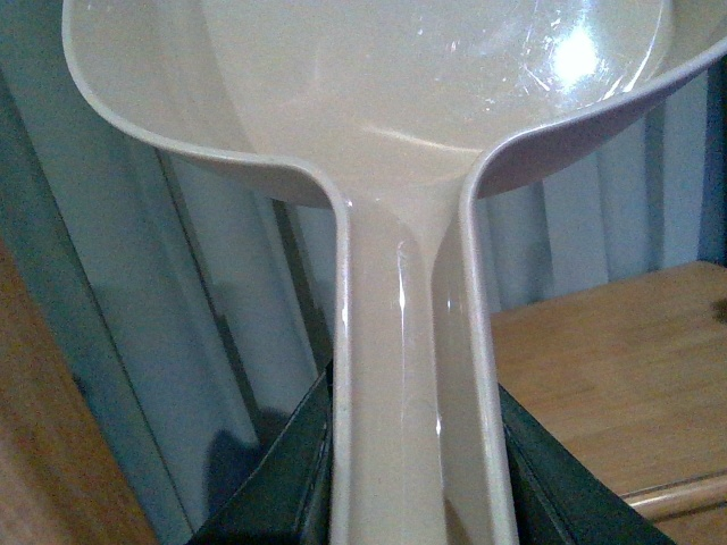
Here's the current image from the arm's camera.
Input: What's the spatial distance between the dustpan at (398, 114) and point (435, 487)?
Output: 13.3 cm
Input: How much distance separates the camera from the dustpan at (398, 114)?
Output: 16.9 cm
Input: How much distance separates the camera from point (351, 105)?
Output: 17.4 cm
Input: Distance, point (511, 184) to point (641, 111)?
Output: 2.9 cm
Input: I'd like the distance from the camera to point (515, 414).
Output: 8.1 cm
Input: Determine whether point (595, 349) is positioned farther from the camera than point (435, 487). Reply YES or NO.
Output: YES
Input: Determine whether point (641, 111) or point (228, 240) is closer to the camera.
Output: point (641, 111)
